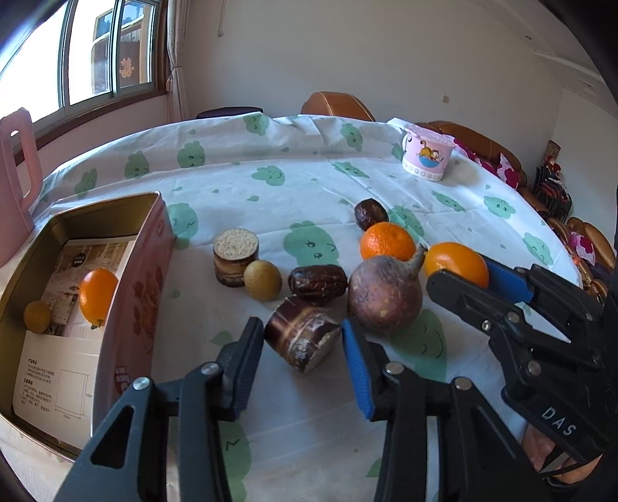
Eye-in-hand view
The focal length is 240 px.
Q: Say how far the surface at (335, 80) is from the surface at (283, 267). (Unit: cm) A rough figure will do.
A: That's roughly 249 cm.
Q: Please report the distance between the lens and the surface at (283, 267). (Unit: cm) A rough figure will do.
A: About 18 cm from the camera.
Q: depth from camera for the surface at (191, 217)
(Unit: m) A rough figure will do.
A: It's about 0.21 m away.
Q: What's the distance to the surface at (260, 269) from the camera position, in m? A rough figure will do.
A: It's 0.15 m away.
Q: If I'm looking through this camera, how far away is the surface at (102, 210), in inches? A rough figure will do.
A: 6 in.
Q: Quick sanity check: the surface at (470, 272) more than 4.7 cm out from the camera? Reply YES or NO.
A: YES
